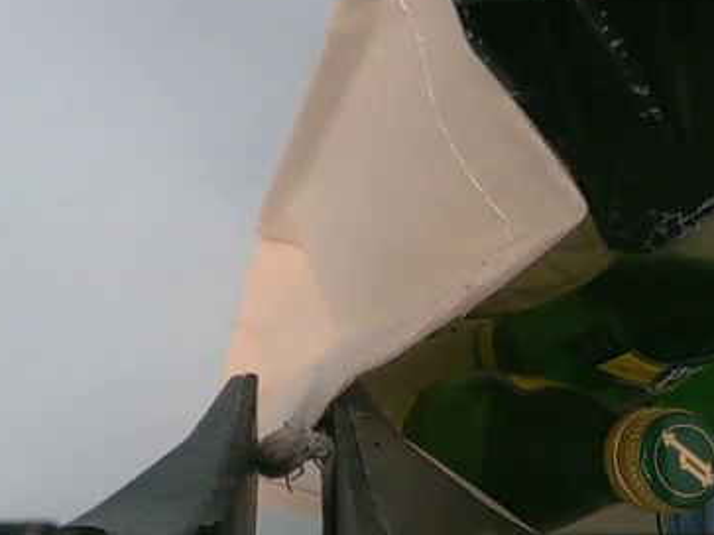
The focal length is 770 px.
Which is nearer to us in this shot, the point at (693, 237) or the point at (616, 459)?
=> The point at (616, 459).
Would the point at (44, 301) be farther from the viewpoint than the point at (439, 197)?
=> Yes.
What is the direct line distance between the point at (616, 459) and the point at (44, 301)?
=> Roughly 262 millimeters.
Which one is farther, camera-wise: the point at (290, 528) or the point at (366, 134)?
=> The point at (290, 528).
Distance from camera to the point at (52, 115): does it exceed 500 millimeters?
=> No.
